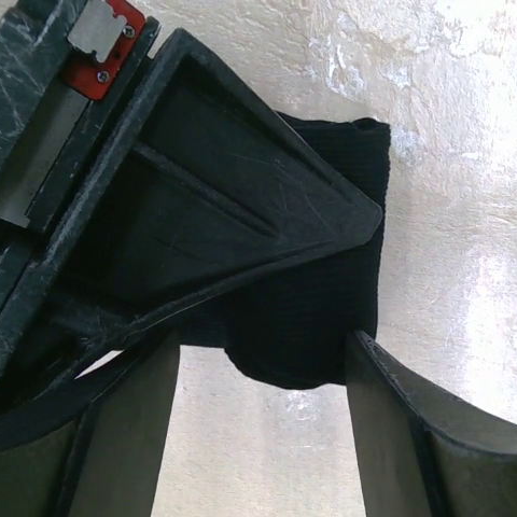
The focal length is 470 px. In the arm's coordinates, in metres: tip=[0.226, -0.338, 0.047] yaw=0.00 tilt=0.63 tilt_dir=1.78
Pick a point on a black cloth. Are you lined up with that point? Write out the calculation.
Black cloth: pixel (279, 323)
Spot straight below the gripper: (264, 331)
Offset right in the image ≈ 0.005 m
Offset up in the image ≈ 0.003 m
Image right, in the arm's axes = (cos(yaw), sin(yaw)) = (cos(0.00), sin(0.00)) = (1.000, 0.000)
Image up, in the arm's axes = (-sin(yaw), cos(yaw)) = (0.000, 1.000)
Move = offset right × image right + offset up × image up = 0.005 × (1.000, 0.000) + 0.003 × (0.000, 1.000) = (0.005, 0.003) m
New position = tip + move = (0.226, -0.338) + (0.005, 0.003) = (0.231, -0.335) m
Distance to move = √(0.005² + 0.003²) = 0.006 m
Lined up (within 0.02 m)? 0.006 < 0.02, so yes
